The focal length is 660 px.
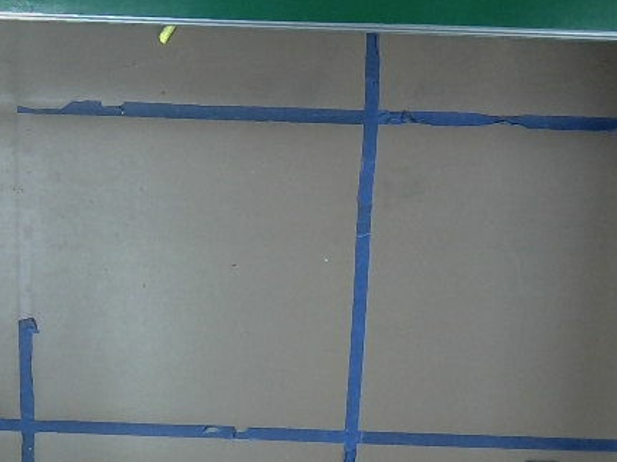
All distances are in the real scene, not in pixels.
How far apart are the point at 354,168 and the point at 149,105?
153 mm

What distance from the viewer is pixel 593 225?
19.52 inches

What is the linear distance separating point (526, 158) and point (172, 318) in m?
0.28

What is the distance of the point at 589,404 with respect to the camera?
516 millimetres

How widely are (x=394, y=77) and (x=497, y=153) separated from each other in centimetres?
9.2

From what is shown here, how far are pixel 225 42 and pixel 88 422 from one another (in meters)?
0.30

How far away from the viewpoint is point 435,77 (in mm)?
475

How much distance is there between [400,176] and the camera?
0.48 m

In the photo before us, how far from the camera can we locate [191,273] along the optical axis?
1.589 ft

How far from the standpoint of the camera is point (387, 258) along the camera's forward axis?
0.49 metres

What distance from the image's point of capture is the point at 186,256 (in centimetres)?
48.2

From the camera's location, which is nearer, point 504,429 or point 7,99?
point 7,99

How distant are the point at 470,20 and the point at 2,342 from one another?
0.40 m

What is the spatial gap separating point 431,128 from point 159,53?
0.20 m

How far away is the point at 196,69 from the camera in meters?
0.46

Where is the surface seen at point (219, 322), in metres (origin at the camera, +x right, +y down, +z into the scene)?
(-0.066, 0.068, 0.491)

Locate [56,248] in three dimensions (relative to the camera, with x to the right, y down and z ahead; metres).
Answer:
(-0.185, 0.013, 0.476)

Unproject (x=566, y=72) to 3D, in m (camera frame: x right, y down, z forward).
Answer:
(0.181, -0.112, 0.479)

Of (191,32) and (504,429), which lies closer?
(191,32)

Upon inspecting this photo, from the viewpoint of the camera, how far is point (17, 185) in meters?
0.47
